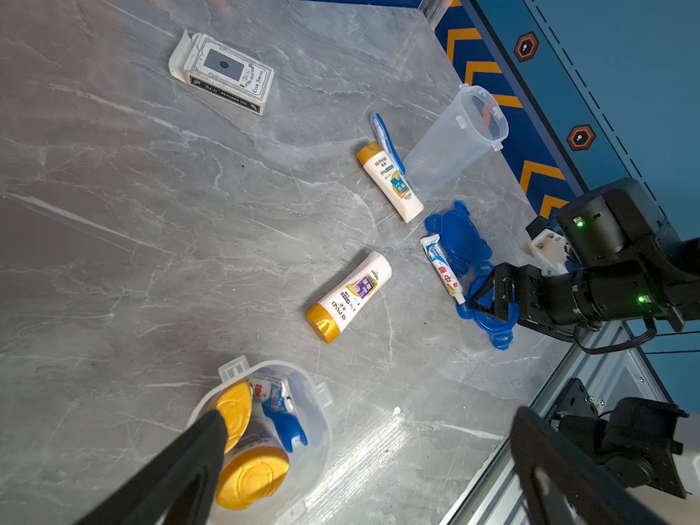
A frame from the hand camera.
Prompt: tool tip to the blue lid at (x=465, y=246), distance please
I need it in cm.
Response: About 40.8 centimetres.

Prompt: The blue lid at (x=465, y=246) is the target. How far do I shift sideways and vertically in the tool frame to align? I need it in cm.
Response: Right 15.2 centimetres, then down 10.9 centimetres.

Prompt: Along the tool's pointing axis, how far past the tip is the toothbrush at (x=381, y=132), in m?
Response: About 0.429 metres.

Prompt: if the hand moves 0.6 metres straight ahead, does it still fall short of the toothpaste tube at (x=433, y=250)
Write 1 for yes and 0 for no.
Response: 0

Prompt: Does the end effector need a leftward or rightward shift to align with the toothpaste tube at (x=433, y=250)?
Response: Right.

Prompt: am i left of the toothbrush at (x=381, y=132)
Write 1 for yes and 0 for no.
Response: 1

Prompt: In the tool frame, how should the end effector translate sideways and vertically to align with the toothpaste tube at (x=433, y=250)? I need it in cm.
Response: Right 9.4 centimetres, then down 9.9 centimetres.

